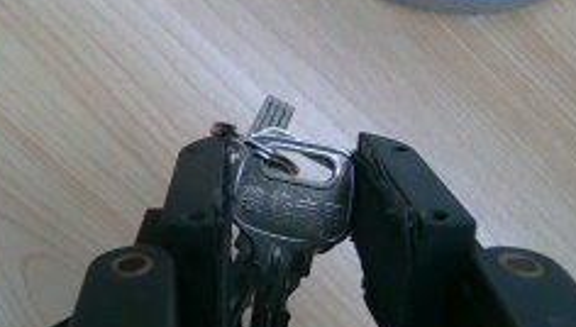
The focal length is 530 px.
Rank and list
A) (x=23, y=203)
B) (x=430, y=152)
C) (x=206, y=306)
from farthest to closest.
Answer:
(x=430, y=152) > (x=23, y=203) > (x=206, y=306)

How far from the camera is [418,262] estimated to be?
0.077 metres

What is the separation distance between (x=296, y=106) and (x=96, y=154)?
8.2 centimetres

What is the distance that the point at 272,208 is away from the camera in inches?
3.89

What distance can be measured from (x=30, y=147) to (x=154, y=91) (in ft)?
0.177

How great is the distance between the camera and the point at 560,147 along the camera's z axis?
227 mm

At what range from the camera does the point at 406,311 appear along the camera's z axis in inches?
3.13

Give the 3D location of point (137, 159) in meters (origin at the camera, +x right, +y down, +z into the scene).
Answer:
(-0.060, -0.002, 0.206)

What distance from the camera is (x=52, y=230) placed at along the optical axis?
0.655ft

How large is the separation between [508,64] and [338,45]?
7.3 cm

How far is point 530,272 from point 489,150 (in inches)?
6.32

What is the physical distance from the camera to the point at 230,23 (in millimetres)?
218

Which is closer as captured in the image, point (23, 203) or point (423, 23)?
point (23, 203)

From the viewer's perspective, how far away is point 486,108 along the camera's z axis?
0.740 ft

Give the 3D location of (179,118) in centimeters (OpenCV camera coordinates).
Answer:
(-4.4, -1.8, 21.0)

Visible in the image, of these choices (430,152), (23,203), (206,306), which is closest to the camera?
(206,306)

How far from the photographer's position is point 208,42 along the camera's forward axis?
0.707 feet

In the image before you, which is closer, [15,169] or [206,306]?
[206,306]

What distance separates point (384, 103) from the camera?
0.724 feet

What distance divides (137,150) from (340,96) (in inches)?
3.33

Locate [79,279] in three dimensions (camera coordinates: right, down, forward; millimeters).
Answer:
(-80, 44, 198)

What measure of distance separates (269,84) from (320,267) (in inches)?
2.98

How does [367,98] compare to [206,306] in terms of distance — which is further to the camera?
[367,98]
